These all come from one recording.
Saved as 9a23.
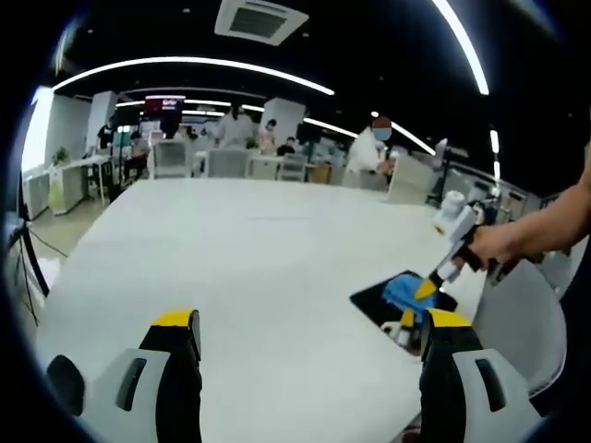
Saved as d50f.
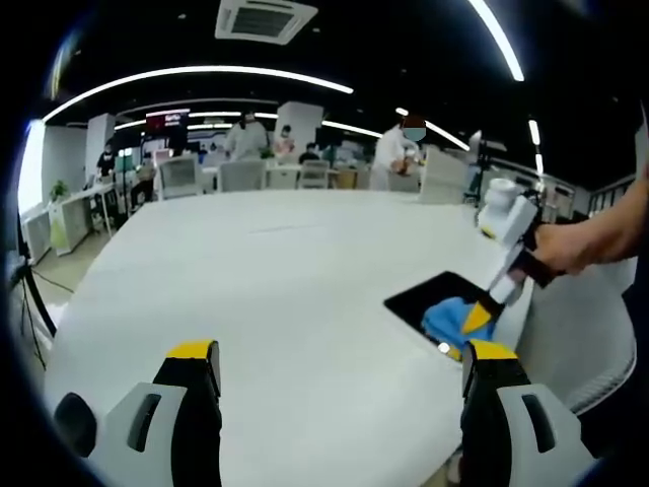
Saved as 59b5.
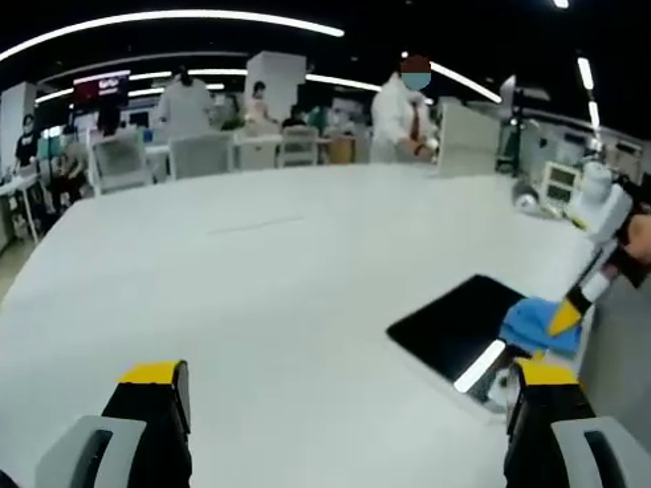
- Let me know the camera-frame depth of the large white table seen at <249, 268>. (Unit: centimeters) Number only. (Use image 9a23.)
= 34.6
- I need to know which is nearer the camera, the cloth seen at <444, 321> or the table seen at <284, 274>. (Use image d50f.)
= cloth
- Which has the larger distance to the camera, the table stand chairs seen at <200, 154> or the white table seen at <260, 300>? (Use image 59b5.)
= table stand chairs
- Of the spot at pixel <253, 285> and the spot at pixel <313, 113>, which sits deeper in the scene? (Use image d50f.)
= spot at pixel <313, 113>
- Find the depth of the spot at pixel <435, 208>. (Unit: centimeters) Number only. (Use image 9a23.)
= 168.7
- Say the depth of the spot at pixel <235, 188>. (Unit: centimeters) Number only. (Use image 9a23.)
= 87.3
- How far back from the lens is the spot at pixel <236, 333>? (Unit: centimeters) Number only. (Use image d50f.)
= 22.8
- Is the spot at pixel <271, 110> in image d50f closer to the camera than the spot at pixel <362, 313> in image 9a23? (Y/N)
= N
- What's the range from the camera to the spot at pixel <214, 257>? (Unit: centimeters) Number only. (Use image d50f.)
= 39.1
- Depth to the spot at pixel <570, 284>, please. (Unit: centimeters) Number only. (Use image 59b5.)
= 37.0
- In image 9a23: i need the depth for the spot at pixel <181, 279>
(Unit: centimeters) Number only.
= 26.9
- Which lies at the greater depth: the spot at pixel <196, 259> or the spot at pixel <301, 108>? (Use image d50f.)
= spot at pixel <301, 108>
